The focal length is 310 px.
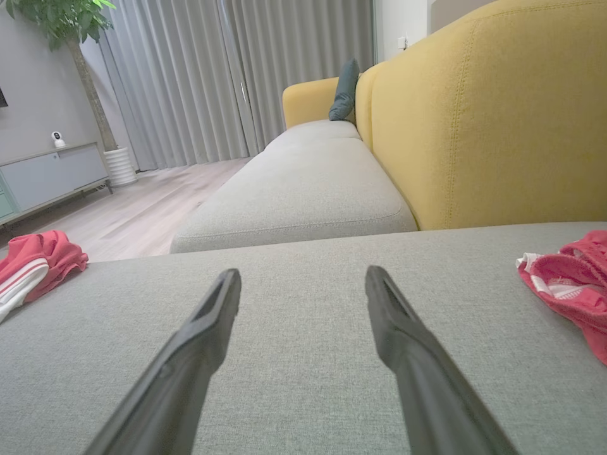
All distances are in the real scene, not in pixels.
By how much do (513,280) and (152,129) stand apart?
4.341 metres

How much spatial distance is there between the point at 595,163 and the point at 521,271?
35.2 cm

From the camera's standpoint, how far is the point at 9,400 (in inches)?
9.71

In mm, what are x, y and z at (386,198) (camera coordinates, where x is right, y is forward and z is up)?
(187, 711, 65)

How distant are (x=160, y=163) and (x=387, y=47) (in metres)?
2.977

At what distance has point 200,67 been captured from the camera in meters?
3.618

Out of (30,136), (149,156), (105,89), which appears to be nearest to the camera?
(30,136)

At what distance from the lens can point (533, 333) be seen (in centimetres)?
23.8

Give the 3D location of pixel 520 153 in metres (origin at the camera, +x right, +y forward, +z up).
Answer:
(0.346, 0.505, 0.118)

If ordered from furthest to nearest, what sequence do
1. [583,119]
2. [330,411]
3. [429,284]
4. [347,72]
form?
[347,72], [583,119], [429,284], [330,411]

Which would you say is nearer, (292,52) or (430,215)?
(430,215)

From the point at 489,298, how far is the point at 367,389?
0.153m

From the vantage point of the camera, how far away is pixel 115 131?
142.55 inches

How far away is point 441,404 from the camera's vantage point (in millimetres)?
61

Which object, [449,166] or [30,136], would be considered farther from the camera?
[30,136]

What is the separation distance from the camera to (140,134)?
12.914ft

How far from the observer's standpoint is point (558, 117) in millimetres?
480

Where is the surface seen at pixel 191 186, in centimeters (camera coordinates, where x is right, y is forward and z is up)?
(-101.6, 283.7, 37.2)

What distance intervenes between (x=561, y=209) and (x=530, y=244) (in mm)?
237

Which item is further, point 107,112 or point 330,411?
point 107,112

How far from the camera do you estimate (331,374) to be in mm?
226

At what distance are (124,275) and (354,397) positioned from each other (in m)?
0.390

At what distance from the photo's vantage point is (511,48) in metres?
0.464
